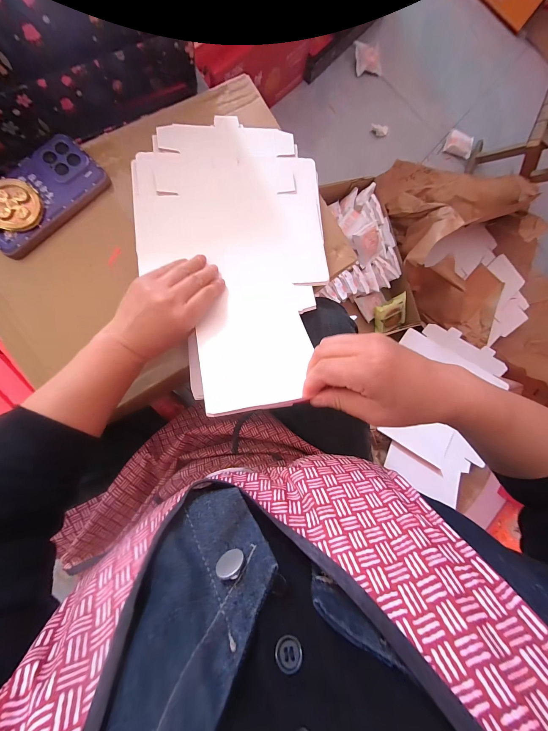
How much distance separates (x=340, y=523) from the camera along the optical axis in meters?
0.168

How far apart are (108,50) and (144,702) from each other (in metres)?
0.543

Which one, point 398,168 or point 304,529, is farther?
point 398,168

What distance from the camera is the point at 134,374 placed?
0.906ft

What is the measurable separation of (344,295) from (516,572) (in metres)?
0.690

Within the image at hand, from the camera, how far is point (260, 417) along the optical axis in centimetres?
39.8

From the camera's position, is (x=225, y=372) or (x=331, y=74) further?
(x=331, y=74)

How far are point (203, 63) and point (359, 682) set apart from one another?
950 millimetres

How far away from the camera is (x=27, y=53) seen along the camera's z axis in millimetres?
269

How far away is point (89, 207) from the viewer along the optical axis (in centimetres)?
32.8

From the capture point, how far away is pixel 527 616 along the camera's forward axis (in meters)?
0.119

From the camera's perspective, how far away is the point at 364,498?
184mm

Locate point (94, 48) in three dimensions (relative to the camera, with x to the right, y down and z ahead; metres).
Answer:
(-0.197, -0.347, 0.291)

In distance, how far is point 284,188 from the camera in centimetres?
36.6

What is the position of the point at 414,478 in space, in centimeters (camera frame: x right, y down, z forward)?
(35.4, 28.6, 67.0)

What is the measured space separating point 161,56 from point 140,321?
35.0cm

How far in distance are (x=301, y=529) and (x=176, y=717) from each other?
93 mm

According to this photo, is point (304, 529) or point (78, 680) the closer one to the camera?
point (78, 680)

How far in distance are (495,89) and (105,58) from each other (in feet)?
4.850

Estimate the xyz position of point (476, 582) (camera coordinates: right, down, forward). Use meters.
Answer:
(0.102, 0.109, 0.133)

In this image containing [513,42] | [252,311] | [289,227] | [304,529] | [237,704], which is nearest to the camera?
[237,704]

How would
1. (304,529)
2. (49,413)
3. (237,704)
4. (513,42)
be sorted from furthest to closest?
(513,42), (49,413), (304,529), (237,704)

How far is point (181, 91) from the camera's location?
383mm
